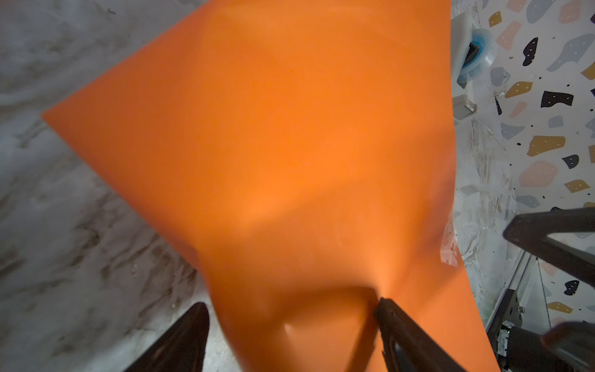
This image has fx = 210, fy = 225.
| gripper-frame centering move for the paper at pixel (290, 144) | 0.1 centimeters to the left; 6.8 centimeters up |
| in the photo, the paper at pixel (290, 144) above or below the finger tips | above |
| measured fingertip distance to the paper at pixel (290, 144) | 7.0 centimeters |
